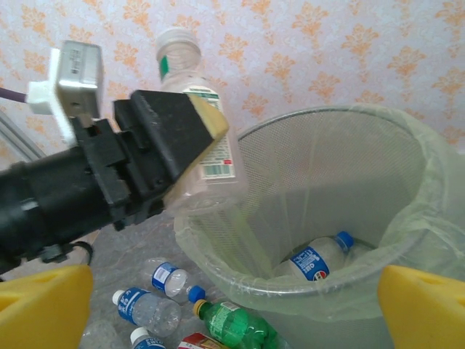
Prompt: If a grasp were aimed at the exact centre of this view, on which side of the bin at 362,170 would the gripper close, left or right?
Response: left

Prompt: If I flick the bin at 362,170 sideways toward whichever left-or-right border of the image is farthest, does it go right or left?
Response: left

